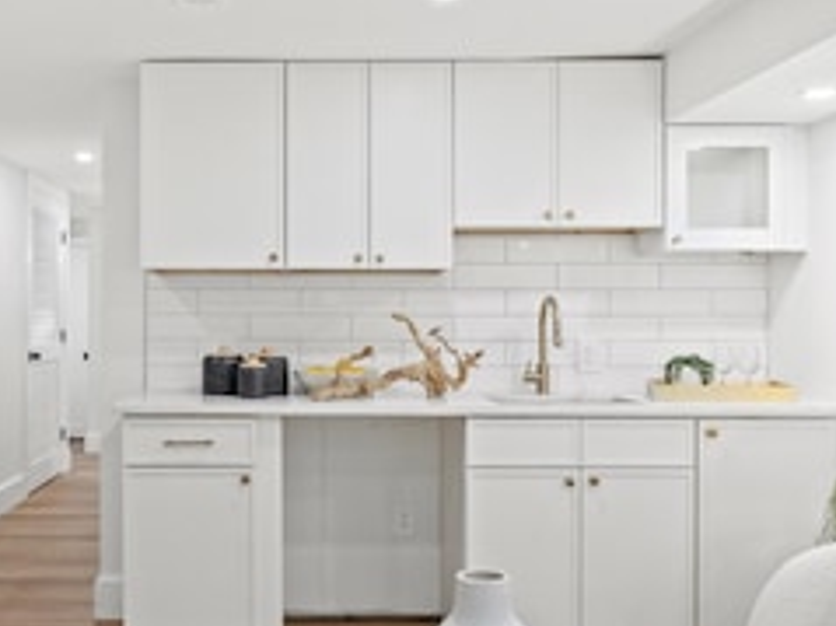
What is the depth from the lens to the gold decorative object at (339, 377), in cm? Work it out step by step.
Opposite edges: (304, 393), (378, 368)
True span across the view ≈ 31.6 cm
Span in the image = √((378 − 304)² + (393 − 368)²) = 78 px
Focal length ≈ 960 px
Depth = focal length × true span / span in the image = 960 × 31.6 / 78 = 388.9 cm
